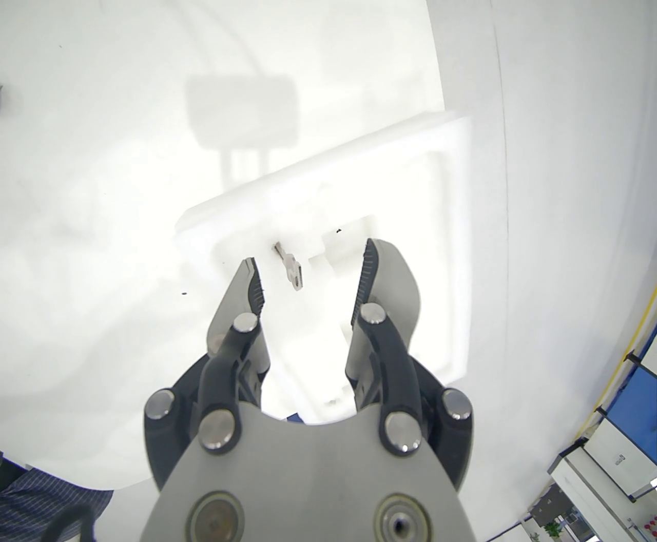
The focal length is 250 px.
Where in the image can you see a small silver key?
(292, 268)

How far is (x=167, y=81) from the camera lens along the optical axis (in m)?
0.143

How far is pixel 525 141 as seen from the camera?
2.971 feet

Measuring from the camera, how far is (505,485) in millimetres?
3012

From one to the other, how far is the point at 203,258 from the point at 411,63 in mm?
197

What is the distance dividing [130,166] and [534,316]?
204.0 cm

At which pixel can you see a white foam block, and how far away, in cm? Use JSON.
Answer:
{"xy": [410, 154], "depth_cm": 15.4}

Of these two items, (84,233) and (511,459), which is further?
(511,459)

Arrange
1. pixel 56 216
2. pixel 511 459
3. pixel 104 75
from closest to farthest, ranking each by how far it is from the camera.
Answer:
pixel 104 75, pixel 56 216, pixel 511 459

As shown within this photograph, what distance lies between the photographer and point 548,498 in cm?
335.5

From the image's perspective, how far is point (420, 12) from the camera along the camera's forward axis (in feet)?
0.491

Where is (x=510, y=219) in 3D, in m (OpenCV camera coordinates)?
(0.874, -0.186, 1.050)

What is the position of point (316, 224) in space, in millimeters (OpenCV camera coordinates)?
(0, -25, 171)

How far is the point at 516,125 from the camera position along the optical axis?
0.865 meters

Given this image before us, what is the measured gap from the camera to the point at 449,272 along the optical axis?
0.208m

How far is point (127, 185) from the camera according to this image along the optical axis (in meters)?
0.163

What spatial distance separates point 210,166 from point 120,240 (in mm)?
87

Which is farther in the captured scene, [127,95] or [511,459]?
[511,459]

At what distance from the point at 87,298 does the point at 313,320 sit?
7.18 inches
